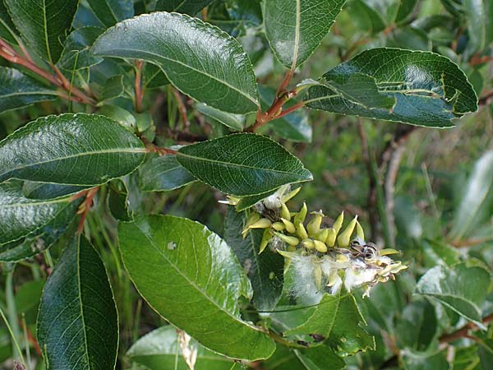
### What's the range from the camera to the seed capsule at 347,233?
About 0.175 m

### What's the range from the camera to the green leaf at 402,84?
About 0.179 m

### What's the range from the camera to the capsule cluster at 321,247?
About 0.174 m

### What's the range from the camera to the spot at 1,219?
About 0.185 m

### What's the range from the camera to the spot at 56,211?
About 0.198 m

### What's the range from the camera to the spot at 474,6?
About 0.245 m

